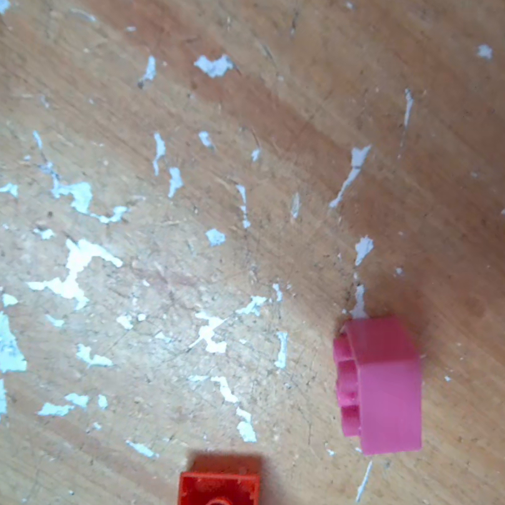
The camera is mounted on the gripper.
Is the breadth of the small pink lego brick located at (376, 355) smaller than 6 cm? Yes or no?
yes
